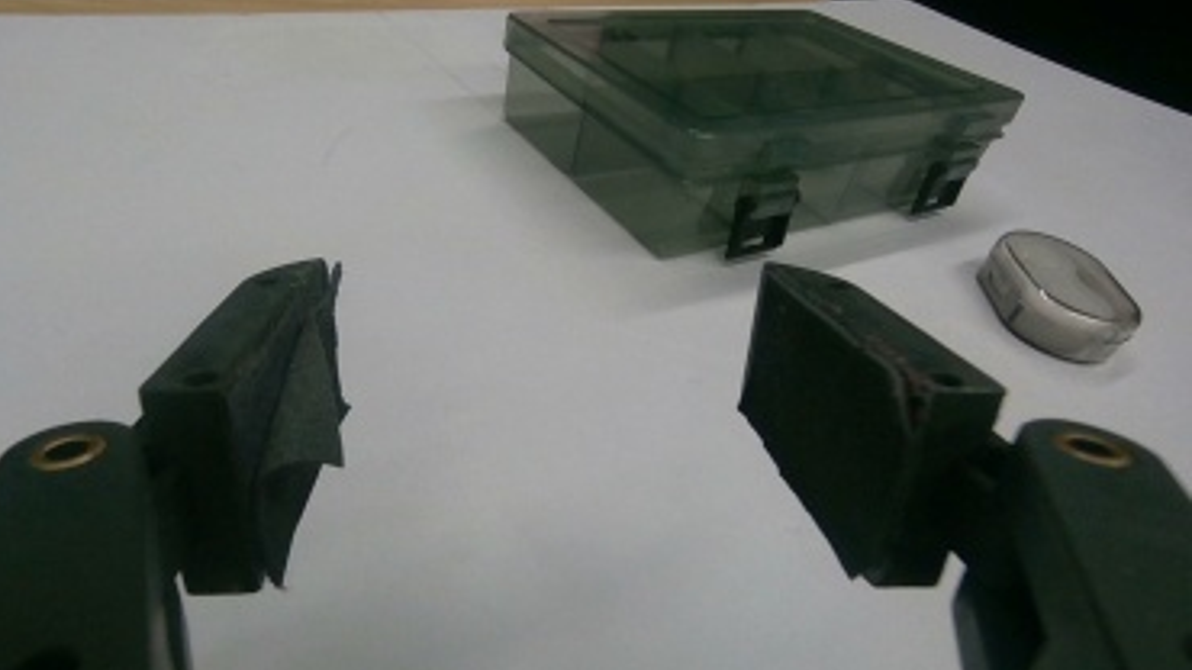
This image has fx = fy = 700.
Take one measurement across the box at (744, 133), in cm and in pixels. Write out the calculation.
Physical size ~ 21.5 cm
Edge pixels: (523, 133), (1000, 133)
Size in the image = 1000 - 523 = 477 px
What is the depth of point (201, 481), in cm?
7.6
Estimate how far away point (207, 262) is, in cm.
22.3
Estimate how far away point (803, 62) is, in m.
0.345
